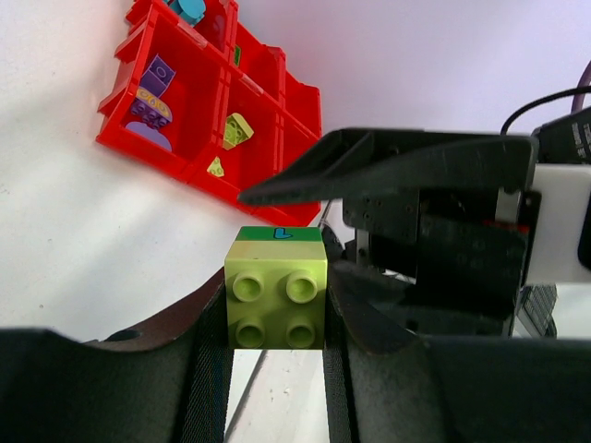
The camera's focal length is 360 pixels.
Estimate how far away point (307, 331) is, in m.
0.110
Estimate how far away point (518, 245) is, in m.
0.157
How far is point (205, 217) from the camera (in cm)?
52.4
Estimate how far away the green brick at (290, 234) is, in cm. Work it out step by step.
Real size ~ 2.9 cm
Endpoints: (239, 233), (320, 235)
Size in the image = sqrt((320 - 239)**2 + (235 - 233)**2) = 81 px
Depth = focal length * real size / size in the image = 360 * 2.9 / 81 = 12.9 cm
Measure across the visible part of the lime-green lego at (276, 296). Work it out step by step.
Real size ~ 4.1 cm
Endpoints: (276, 228), (276, 348)
Size in the image = 348 - 228 = 120 px
